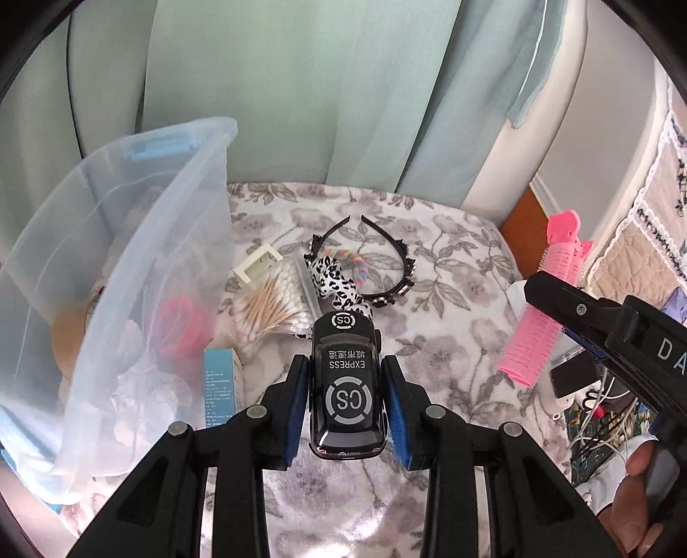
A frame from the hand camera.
From this vantage point, how far off is the point at (424,410), in mm?
Answer: 78 mm
So how far is the point at (381,162) from the point at (448,237), in mm?
Answer: 148 mm
Tell me which of the point at (381,162) and the point at (439,120) sits nearer to the lens.
Answer: The point at (439,120)
Which has the larger distance to the camera, the point at (448,237) or the point at (191,292)?
Answer: The point at (448,237)
